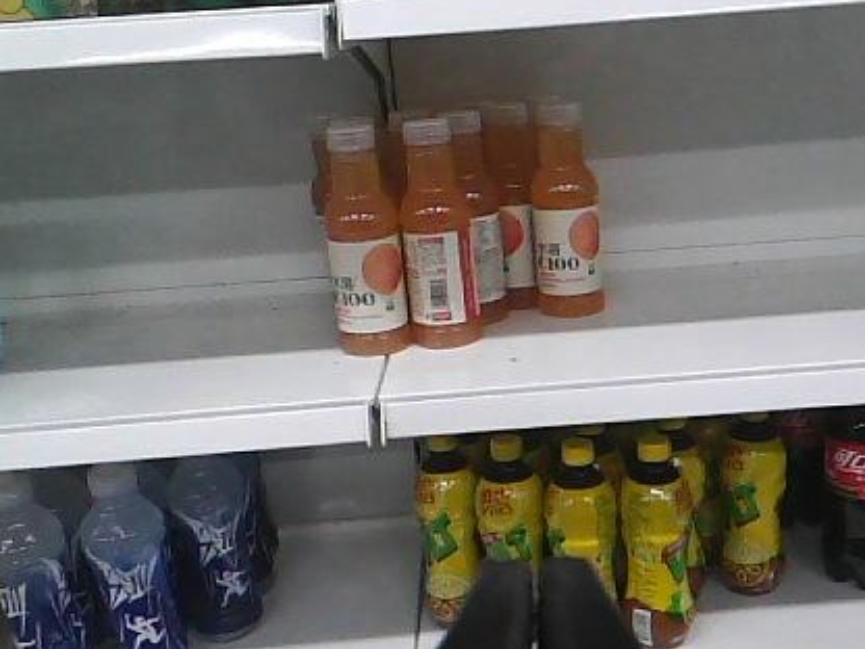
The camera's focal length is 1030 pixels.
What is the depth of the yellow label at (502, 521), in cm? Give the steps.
True size ≈ 6.1 cm
Edge pixels: (477, 523), (541, 520)
Size in the image = √((541 - 477)² + (523 - 520)²) = 64 px
Depth = focal length · true size / size in the image = 1030 · 6.1 / 64 = 98.2 cm
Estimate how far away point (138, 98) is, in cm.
106.1
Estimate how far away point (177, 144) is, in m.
1.08
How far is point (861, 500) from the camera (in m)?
1.01
